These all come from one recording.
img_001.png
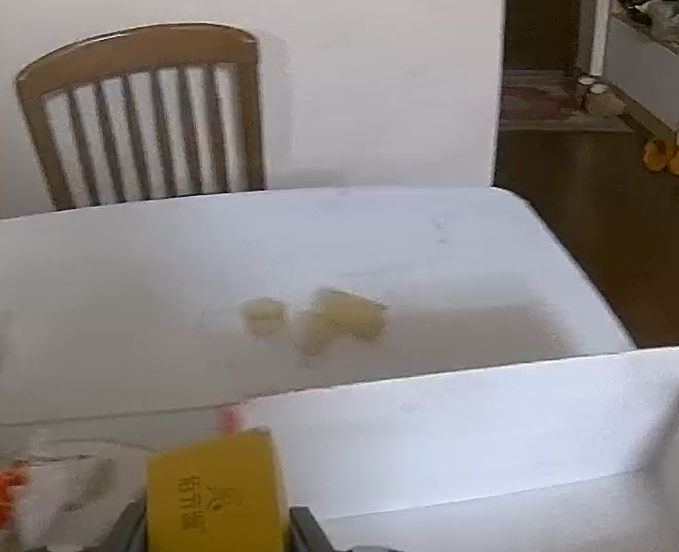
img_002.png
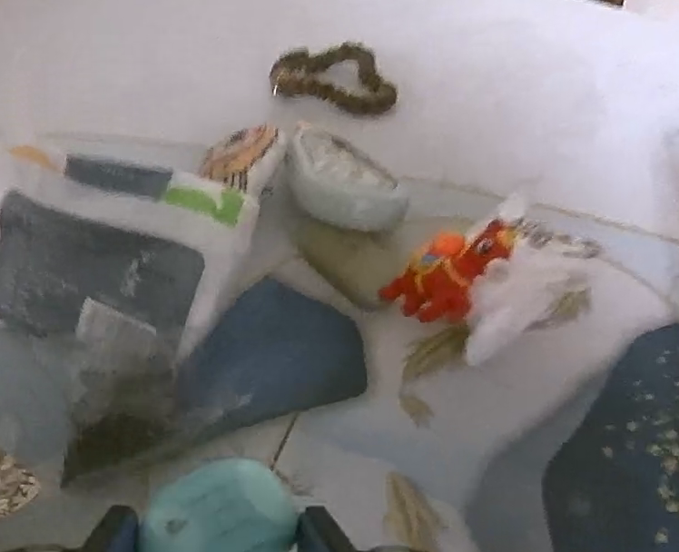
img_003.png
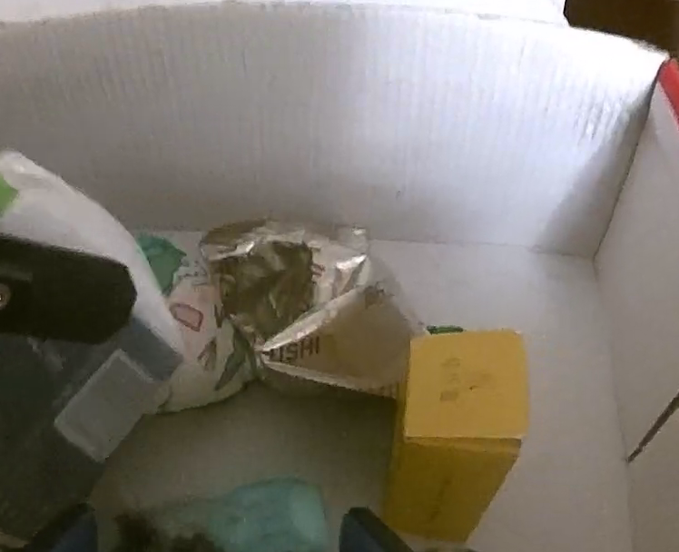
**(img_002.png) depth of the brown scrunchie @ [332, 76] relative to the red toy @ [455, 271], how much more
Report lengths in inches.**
6.5

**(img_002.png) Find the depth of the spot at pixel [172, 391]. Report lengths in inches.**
10.0

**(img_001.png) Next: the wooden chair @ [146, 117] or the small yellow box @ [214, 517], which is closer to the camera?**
small yellow box

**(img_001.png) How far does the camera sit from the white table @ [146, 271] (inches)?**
23.7

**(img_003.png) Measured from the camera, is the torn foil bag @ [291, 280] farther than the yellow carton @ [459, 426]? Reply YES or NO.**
YES.

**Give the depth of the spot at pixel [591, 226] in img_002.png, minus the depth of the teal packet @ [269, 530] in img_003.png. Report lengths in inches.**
5.2

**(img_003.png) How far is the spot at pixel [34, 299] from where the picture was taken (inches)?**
4.5

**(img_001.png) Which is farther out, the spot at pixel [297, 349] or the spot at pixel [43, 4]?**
spot at pixel [43, 4]

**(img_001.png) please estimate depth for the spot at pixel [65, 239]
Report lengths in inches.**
25.6

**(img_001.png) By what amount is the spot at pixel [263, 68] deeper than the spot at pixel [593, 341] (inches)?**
31.2

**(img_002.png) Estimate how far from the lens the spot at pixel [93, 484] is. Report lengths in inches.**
8.9

